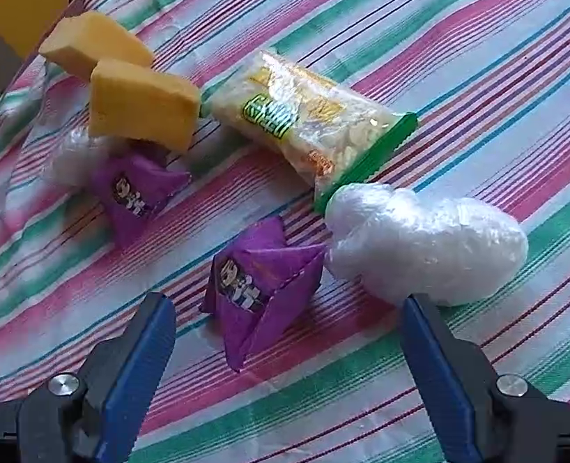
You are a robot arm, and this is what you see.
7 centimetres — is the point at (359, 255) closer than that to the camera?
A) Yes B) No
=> B)
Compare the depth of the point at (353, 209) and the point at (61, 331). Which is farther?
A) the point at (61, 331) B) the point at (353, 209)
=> A)
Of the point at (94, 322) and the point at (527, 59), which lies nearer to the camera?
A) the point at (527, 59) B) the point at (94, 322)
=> A)
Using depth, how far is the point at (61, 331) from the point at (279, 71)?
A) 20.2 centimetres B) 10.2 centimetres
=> A)
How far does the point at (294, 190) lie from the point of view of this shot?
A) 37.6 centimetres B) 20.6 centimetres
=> B)
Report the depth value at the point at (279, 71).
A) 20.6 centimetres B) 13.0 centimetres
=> A)
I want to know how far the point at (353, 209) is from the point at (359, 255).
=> 1.8 centimetres
